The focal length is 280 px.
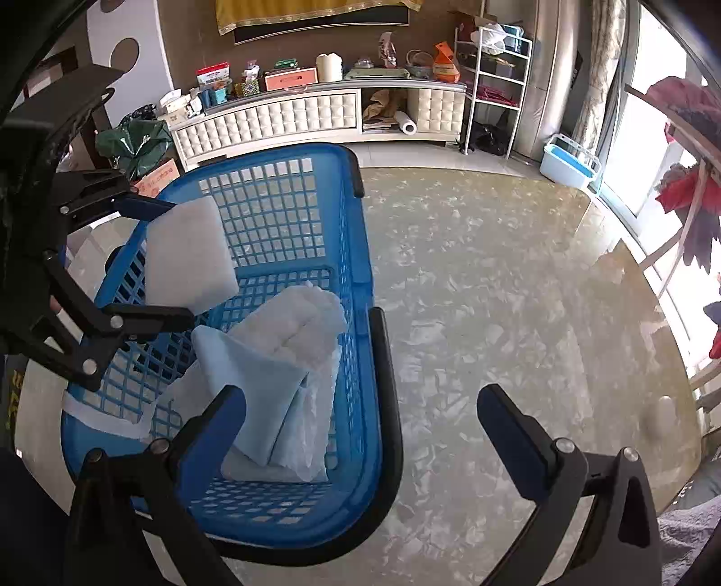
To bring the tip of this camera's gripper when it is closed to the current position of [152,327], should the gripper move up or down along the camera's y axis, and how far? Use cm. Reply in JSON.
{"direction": "up", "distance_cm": 2.6}

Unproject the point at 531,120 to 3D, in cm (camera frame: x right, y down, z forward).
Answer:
(99.7, -110.4, 112.8)

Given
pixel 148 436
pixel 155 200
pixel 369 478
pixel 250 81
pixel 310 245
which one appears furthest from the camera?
pixel 250 81

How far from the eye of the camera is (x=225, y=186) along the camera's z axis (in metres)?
0.216

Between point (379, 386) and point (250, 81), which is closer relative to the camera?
point (379, 386)

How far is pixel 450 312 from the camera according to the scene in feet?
0.856

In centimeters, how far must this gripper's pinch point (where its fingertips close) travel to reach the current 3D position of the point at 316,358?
6.1

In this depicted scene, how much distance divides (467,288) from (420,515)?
22.2 centimetres

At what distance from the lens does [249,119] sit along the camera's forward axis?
1156 millimetres

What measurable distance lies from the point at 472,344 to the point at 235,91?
163.1 cm

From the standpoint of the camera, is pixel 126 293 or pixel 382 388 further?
pixel 126 293

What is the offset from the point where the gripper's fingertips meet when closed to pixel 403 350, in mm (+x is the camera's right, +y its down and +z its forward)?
(35, 2, 111)

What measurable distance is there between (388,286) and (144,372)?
236mm

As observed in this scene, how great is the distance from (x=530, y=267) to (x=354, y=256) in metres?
0.270

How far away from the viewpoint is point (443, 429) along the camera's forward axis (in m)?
0.199

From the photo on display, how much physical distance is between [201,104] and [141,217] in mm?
1533

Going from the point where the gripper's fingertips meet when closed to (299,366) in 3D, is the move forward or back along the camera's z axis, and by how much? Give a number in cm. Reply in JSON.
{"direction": "forward", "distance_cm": 4.5}

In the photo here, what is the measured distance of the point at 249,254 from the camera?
277 mm

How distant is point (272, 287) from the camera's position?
0.284 m

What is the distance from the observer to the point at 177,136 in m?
1.111

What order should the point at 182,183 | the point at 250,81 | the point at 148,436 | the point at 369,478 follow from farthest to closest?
the point at 250,81
the point at 182,183
the point at 148,436
the point at 369,478

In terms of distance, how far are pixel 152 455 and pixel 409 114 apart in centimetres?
179.8

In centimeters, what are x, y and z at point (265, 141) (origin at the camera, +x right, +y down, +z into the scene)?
(-55.4, -93.8, 129.1)

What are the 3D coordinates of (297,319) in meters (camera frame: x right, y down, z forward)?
(-0.048, 0.009, 0.196)

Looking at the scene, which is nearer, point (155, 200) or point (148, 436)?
point (148, 436)

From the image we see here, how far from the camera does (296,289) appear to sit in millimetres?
221

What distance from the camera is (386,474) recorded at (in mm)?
74
